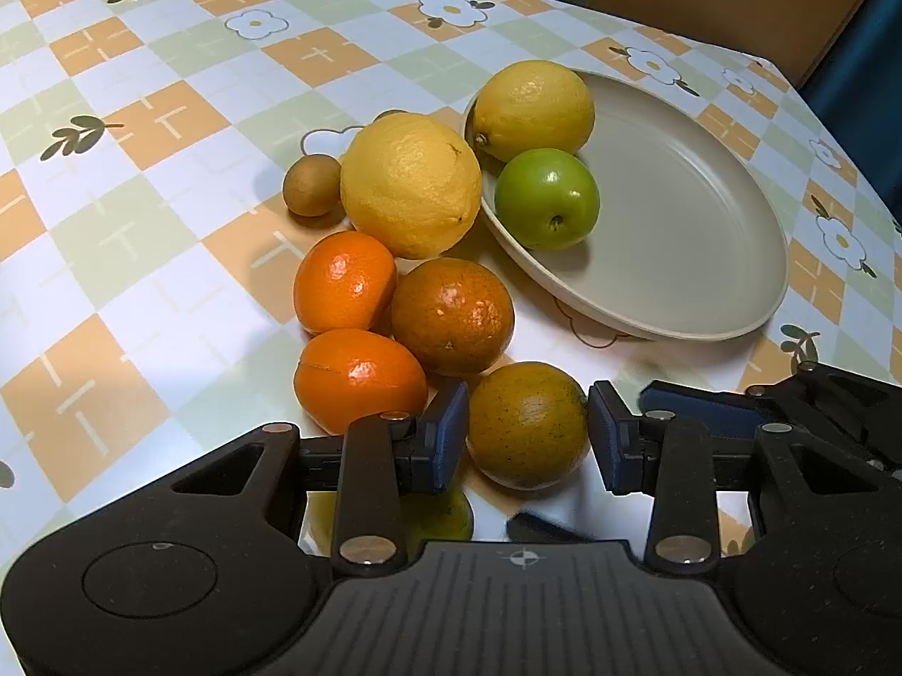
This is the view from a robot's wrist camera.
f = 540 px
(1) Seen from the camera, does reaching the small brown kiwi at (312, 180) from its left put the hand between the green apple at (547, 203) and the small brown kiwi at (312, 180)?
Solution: no
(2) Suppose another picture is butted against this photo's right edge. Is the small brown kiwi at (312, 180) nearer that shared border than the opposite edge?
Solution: no
